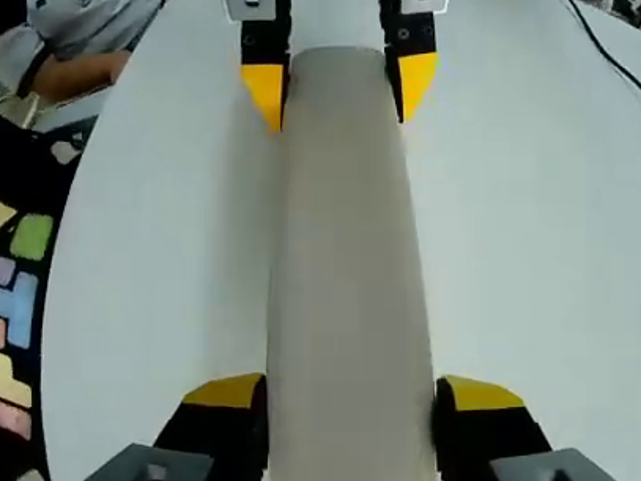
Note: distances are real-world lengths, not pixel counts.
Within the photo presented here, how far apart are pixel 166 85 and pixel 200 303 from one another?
0.18 metres

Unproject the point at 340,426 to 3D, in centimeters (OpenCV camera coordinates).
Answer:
(0.5, 5.3, 8.4)

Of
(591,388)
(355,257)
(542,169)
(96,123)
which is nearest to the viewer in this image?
(355,257)

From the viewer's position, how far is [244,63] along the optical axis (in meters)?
0.14

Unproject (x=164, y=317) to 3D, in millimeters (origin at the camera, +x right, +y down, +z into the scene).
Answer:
(-81, 40, 154)

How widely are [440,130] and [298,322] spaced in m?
0.16

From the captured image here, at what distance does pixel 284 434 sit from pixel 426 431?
4.1 centimetres

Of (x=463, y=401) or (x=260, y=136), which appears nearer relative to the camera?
(x=463, y=401)

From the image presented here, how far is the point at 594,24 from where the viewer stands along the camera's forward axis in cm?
30.5

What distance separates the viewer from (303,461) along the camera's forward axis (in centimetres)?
8.0

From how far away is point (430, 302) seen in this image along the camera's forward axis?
0.509 feet

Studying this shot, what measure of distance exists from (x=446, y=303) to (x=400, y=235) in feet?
0.22

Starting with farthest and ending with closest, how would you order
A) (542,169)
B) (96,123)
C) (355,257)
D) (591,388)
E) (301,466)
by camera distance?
(96,123), (542,169), (591,388), (355,257), (301,466)

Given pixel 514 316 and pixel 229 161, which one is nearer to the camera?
pixel 514 316

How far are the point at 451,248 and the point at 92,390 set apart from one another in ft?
0.70

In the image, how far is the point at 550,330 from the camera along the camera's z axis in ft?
0.48

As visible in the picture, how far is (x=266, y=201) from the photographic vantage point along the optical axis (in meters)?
0.18

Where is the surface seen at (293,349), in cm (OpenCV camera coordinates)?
(-0.8, 3.3, 9.6)

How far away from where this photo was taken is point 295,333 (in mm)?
98

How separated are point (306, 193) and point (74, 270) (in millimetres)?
160

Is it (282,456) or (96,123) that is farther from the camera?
(96,123)

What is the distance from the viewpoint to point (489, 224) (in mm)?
171

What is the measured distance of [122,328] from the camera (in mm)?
151
